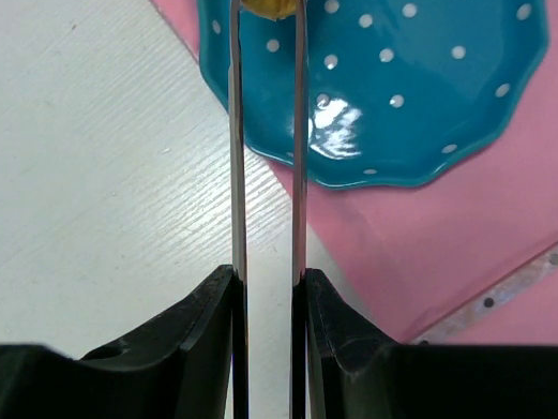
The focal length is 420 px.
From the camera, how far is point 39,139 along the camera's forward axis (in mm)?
283

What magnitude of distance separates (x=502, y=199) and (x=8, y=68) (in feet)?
1.081

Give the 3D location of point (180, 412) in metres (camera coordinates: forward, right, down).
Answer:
(0.069, -0.017, 0.034)

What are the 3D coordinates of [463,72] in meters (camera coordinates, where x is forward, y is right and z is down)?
(0.247, 0.108, -0.080)

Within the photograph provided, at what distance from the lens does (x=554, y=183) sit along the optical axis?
24.7cm

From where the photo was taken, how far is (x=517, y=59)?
0.776ft

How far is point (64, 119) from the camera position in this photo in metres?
0.281

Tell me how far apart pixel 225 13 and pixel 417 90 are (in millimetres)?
124

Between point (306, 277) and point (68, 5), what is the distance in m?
0.260

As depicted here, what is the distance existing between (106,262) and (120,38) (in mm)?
146

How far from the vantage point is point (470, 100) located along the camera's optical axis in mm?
246

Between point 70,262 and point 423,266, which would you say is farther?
point 70,262

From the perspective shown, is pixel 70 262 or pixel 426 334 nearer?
pixel 426 334

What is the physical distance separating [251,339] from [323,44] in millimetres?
188

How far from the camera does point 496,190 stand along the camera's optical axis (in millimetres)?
250

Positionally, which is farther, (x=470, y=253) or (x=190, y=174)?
(x=190, y=174)

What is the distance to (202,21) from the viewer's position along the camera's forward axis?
0.249 meters

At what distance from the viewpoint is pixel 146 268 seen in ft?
0.903

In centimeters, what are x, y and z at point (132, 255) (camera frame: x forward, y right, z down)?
(27.6, -9.6, 3.0)

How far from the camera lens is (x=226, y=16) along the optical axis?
0.260 m

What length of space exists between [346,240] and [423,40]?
127mm
